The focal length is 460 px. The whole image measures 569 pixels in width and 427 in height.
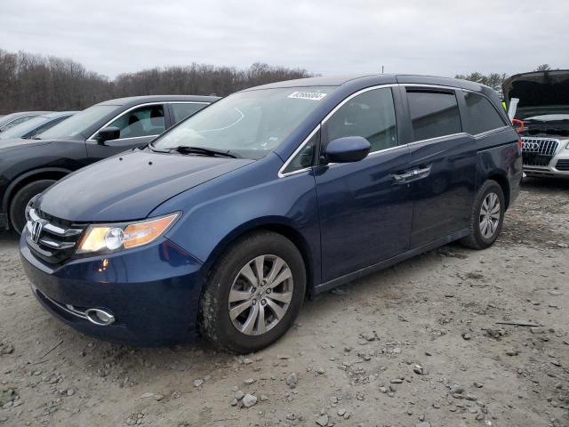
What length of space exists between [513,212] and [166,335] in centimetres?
559

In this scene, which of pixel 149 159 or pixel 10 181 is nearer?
pixel 149 159

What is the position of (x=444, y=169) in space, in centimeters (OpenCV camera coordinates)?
(135, -37, 390)

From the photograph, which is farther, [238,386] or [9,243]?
[9,243]

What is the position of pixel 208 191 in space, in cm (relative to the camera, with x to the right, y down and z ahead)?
(-42, -12, 257)

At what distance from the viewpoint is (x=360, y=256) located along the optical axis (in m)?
3.30

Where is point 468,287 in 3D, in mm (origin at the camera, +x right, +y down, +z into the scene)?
(1522, 612, 3811)

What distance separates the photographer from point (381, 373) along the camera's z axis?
2.62 m

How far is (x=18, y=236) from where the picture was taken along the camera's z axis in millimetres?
5391

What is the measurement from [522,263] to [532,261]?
127mm

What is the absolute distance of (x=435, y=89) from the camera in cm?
405

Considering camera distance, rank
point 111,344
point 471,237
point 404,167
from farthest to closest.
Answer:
point 471,237, point 404,167, point 111,344

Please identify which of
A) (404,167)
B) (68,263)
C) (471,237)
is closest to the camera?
(68,263)

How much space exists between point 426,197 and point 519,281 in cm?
114

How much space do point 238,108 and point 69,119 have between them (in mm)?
3344

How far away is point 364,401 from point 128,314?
1299 mm

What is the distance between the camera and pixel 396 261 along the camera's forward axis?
3643 mm

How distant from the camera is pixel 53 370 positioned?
271 cm

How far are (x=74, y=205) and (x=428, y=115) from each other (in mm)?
2842

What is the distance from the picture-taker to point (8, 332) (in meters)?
3.12

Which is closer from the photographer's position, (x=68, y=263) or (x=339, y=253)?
(x=68, y=263)

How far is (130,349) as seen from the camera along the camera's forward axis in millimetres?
2922

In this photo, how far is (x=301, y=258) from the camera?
292cm
